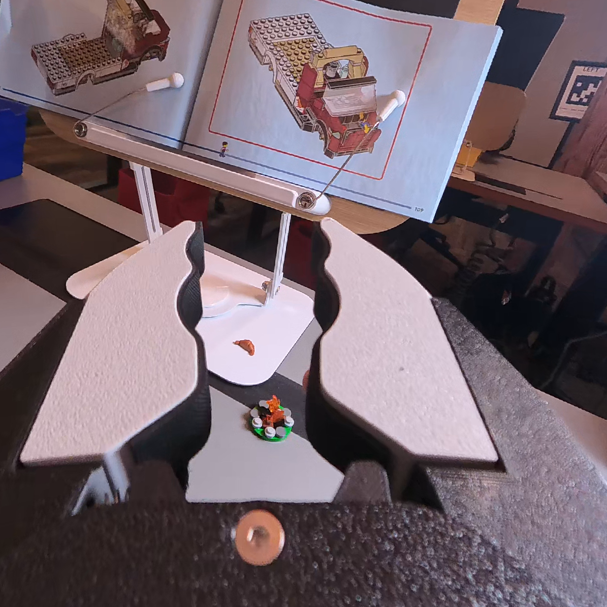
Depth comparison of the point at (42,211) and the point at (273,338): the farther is the point at (42,211).
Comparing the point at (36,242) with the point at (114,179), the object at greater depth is the point at (114,179).
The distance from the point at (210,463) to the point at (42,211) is four hundred six millimetres.
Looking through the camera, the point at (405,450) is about sixty-nine millimetres away.
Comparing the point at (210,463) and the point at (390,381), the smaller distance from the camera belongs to the point at (390,381).
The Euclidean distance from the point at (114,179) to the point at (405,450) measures two thousand seven hundred five millimetres.
